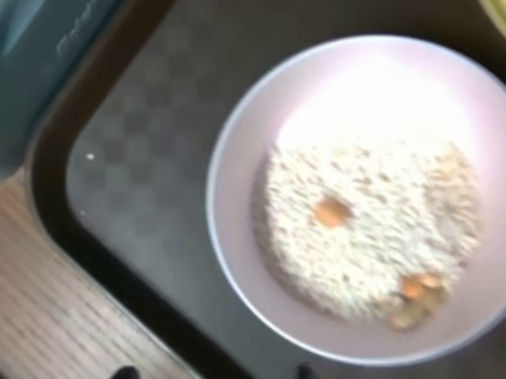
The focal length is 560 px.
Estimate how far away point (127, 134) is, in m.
0.268
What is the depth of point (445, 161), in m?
0.220
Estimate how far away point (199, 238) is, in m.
0.261
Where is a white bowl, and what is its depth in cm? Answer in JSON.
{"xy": [395, 74], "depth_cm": 22.1}
